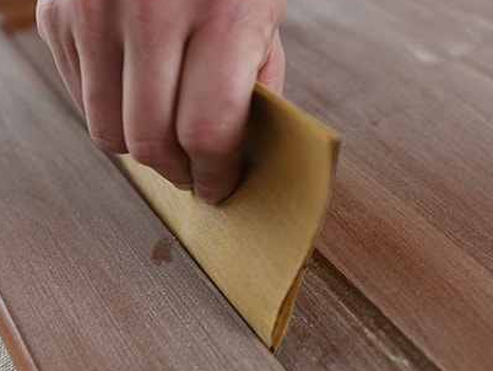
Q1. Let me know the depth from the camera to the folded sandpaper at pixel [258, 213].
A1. 0.357 meters

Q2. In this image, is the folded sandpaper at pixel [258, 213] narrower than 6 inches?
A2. yep

